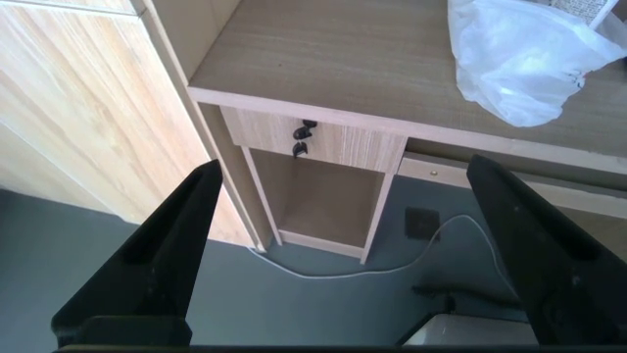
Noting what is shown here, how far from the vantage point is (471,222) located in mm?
1119

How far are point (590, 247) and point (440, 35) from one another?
1.680 feet

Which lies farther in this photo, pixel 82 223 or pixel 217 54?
pixel 82 223

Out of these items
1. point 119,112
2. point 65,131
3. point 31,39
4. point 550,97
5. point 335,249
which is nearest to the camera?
point 550,97

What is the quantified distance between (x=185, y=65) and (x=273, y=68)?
0.12m

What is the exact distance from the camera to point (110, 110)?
0.53 m

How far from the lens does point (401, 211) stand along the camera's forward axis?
3.757ft

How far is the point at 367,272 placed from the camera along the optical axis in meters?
1.04

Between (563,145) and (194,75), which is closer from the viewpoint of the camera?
(563,145)

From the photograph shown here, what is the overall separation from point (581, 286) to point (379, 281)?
1.01 metres

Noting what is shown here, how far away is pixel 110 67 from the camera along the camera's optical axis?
441 mm

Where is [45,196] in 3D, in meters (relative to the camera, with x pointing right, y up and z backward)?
(-0.905, -0.057, -1.071)

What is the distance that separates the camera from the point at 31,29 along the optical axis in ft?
1.35

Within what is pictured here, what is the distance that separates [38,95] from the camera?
53.7cm

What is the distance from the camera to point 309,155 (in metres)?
0.56

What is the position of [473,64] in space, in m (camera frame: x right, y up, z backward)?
(0.198, 0.143, -0.395)

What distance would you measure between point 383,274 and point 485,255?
34.6 cm

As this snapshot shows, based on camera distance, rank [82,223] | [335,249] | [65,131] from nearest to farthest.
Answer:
[65,131], [335,249], [82,223]

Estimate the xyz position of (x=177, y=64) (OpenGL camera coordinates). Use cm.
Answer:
(-18.4, 15.6, -43.2)

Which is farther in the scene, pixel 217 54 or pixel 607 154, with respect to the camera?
pixel 217 54

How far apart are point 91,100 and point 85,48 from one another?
0.12 m

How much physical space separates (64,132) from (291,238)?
653 mm

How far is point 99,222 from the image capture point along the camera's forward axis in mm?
1162
